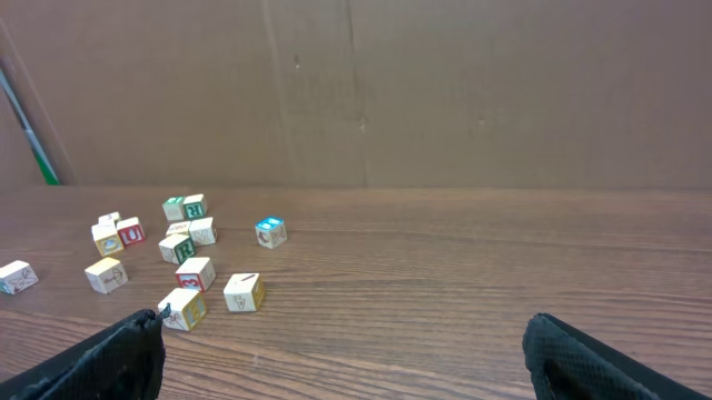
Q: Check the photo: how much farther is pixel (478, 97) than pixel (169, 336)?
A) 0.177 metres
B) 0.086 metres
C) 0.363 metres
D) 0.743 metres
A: A
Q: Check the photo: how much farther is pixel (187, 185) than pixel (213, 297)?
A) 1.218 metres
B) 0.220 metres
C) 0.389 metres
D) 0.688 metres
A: C
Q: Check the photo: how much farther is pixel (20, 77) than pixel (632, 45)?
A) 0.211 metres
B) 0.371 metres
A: B
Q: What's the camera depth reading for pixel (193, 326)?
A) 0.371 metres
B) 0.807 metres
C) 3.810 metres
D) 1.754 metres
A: A
